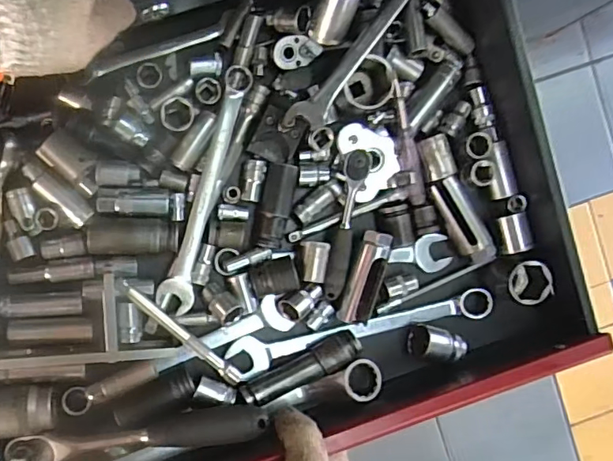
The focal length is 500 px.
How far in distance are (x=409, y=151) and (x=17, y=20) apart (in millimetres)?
343

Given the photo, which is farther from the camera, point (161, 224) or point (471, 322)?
point (471, 322)

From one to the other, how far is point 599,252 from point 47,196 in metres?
1.323

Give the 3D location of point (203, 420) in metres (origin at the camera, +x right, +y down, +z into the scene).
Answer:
(-0.096, 0.176, 0.440)

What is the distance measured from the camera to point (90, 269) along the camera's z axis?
1.400 ft

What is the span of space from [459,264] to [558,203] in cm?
9.7

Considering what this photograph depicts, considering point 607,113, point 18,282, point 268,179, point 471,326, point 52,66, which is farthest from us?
point 607,113

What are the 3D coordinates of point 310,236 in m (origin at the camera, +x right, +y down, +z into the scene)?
(0.000, 0.008, 0.503)

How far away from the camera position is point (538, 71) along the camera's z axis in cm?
135.3

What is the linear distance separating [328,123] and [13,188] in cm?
29.5

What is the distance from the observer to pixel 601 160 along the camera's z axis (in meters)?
1.399

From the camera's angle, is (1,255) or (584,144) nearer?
(1,255)

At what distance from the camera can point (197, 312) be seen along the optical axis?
0.461 m

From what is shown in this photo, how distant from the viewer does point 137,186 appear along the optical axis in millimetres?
447

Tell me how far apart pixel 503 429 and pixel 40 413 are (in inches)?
50.73

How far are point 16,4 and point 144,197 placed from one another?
20.7 centimetres

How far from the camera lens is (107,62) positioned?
0.449 m

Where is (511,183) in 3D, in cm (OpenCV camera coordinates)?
(18.7, -4.1, 53.1)

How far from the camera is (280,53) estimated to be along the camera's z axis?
0.474m

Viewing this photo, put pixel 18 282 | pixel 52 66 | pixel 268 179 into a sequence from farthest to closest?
pixel 268 179
pixel 18 282
pixel 52 66

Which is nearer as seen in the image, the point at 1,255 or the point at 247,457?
the point at 1,255

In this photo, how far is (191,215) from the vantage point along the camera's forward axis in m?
0.458

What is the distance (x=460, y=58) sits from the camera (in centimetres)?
53.0
